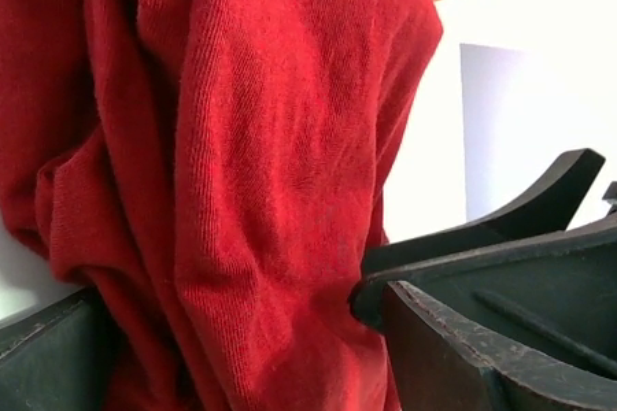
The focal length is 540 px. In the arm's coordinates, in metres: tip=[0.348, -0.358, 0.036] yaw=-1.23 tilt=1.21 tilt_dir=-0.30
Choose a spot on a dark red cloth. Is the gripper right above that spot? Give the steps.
Dark red cloth: pixel (200, 63)
Where the gripper would land: (243, 290)
Gap right in the picture ≈ -0.047 m
Gap up in the picture ≈ 0.049 m
Picture right, in the arm's axes = (cos(yaw), sin(yaw)) = (cos(-1.23), sin(-1.23)) = (0.334, -0.942)
Picture up, in the arm's axes = (-sin(yaw), cos(yaw)) = (0.942, 0.334)
Move = gap right * picture right + gap up * picture up = -0.047 * (0.334, -0.942) + 0.049 * (0.942, 0.334) = (0.030, 0.061) m
Goal = tip + move = (0.348, -0.358) + (0.030, 0.061) = (0.378, -0.297) m
Distance to move = sqrt(0.030^2 + 0.061^2) = 0.068 m
Lined up (within 0.02 m)? 0.068 >= 0.02, so no
